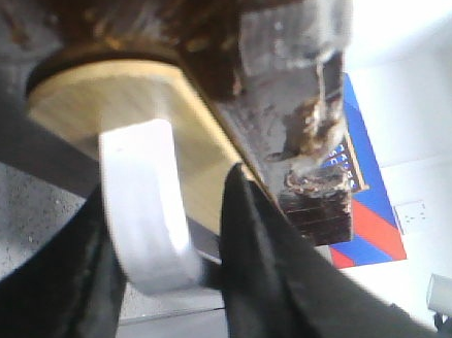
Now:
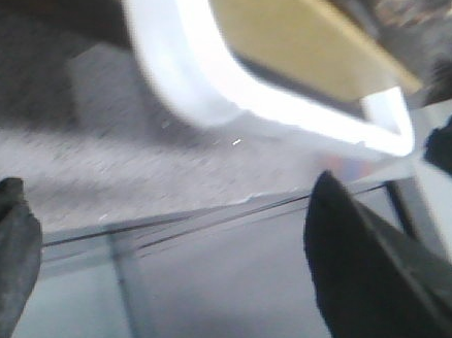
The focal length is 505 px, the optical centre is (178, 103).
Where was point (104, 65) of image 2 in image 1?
out of view
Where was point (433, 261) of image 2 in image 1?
on the gripper
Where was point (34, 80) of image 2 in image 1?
out of view
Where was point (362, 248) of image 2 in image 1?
on the gripper
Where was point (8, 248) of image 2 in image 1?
on the gripper
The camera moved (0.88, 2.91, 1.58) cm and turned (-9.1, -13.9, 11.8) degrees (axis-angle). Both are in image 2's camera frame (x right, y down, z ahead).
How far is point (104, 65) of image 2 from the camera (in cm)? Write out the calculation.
Same point in image 1: out of view, so can't triangulate
Depth ≈ 31.0 cm
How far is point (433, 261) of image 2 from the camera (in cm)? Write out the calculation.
Same point in image 1: it moves with the camera, so can't triangulate
Depth ≈ 8.1 cm
